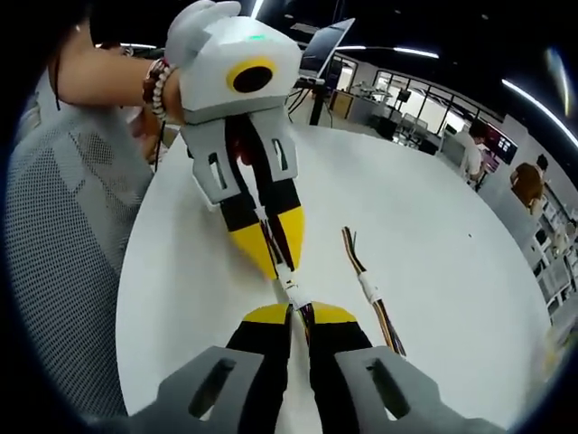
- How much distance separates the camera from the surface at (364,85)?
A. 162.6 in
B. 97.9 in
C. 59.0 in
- A
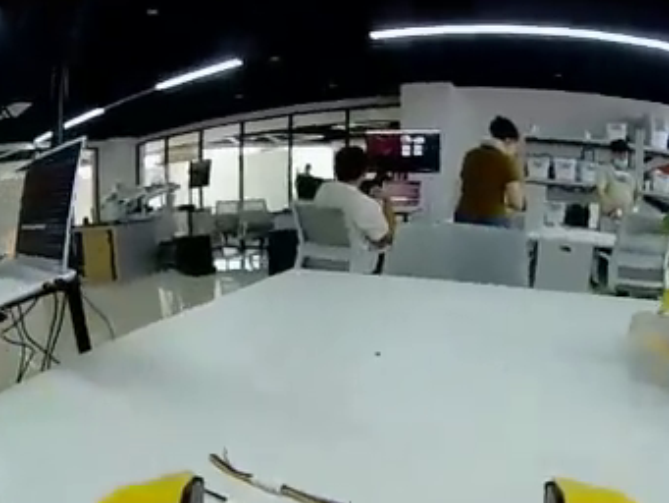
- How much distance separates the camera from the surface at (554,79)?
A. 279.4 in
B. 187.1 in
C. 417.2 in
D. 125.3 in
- B
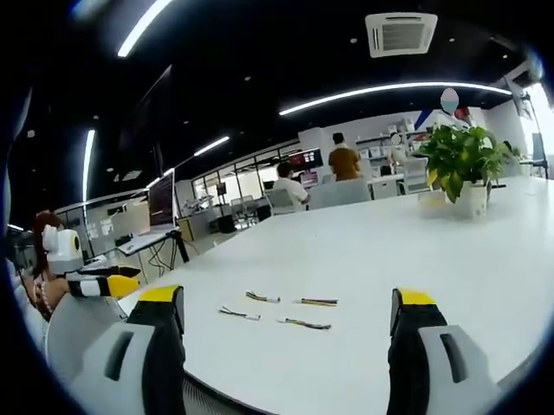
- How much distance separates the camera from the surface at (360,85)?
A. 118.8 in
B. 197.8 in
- A
